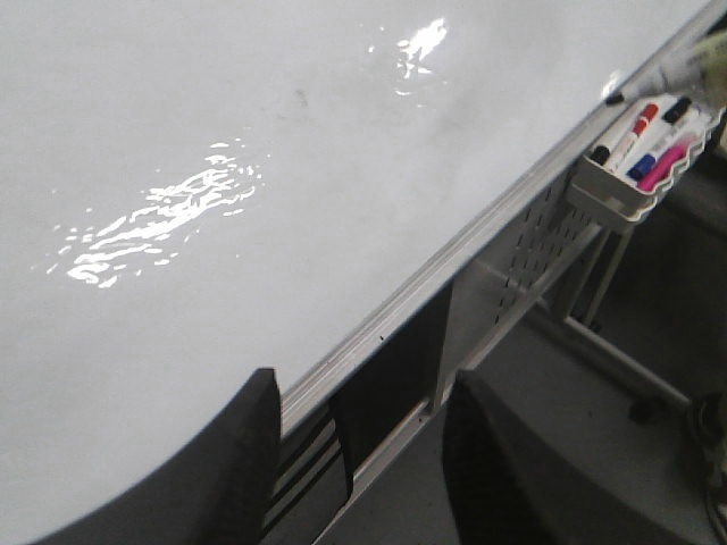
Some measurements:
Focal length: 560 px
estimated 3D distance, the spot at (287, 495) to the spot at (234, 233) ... 0.27 meters
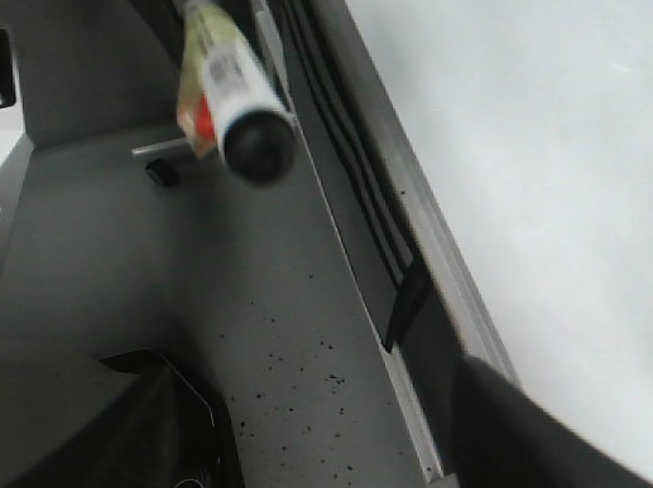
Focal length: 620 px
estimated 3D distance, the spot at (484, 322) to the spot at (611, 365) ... 0.06 meters
